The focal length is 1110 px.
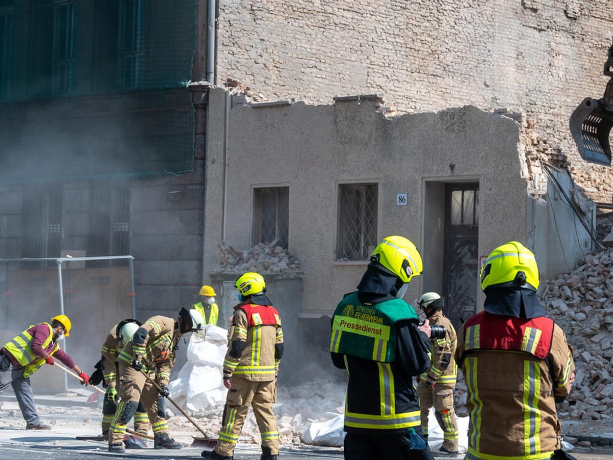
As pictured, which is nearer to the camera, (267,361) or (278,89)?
(267,361)

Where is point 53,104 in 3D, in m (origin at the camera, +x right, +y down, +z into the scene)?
(-5.16, -2.56, 22.61)

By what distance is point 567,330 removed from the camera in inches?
638

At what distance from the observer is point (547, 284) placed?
1704 centimetres

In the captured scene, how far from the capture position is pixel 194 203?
2032cm

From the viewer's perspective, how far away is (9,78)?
2346cm

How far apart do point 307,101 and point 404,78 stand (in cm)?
240

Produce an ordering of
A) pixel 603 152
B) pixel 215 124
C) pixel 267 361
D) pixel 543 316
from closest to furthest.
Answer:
pixel 543 316 < pixel 267 361 < pixel 603 152 < pixel 215 124

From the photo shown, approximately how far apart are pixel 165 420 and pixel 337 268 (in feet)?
22.2

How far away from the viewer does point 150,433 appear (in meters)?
13.7

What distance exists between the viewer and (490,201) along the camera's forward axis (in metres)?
17.0

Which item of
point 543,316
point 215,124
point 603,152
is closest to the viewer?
point 543,316

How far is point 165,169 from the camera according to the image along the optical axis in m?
20.7

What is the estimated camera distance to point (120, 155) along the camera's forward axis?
21.4 metres

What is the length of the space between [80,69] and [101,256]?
12.3 ft

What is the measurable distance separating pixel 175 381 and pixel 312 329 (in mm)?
3292

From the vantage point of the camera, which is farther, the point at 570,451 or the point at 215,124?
the point at 215,124

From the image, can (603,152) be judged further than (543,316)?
Yes

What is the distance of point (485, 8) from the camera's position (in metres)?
23.5

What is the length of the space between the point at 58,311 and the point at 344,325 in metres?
15.9

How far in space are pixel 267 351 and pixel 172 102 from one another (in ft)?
35.4

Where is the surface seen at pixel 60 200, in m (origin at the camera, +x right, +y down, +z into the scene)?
(-5.00, -0.60, 22.55)

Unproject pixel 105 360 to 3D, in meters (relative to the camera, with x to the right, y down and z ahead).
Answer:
(-2.22, 1.44, 12.31)
